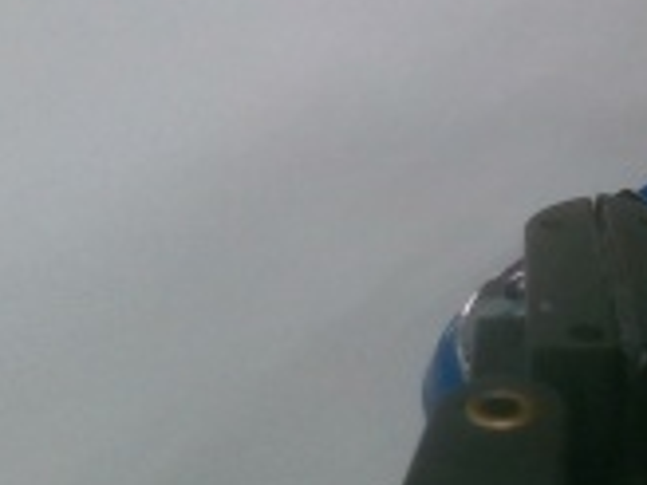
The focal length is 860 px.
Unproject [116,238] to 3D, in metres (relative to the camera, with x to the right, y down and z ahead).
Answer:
(-0.036, -0.001, 0.167)

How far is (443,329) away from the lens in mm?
145

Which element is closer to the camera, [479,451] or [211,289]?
[479,451]

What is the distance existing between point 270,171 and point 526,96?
5.7 centimetres

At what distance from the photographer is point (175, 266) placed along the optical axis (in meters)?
0.161

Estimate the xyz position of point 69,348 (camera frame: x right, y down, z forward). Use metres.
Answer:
(-0.040, 0.017, 0.152)

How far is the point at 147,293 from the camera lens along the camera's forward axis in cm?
15.8

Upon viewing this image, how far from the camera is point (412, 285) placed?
0.500 feet

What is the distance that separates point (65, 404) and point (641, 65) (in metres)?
0.135

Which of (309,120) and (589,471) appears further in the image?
(309,120)

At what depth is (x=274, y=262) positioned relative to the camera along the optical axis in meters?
0.159

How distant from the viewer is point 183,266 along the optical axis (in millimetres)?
161

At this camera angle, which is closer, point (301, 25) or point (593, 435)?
point (593, 435)

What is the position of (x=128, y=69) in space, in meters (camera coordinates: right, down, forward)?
(-0.041, -0.038, 0.199)

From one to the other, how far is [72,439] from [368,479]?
4.5 centimetres

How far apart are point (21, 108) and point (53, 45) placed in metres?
0.021

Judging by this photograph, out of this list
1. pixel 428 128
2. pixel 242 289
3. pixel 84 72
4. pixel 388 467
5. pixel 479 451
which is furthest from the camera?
pixel 84 72

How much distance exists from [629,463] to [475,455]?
0.020 metres

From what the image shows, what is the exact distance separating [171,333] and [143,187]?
3.5 cm

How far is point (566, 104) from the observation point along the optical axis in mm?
178

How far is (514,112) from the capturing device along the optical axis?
0.179 meters

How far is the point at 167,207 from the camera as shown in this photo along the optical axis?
6.71 inches

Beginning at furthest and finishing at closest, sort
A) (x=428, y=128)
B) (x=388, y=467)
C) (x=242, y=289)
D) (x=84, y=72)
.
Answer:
(x=84, y=72)
(x=428, y=128)
(x=242, y=289)
(x=388, y=467)
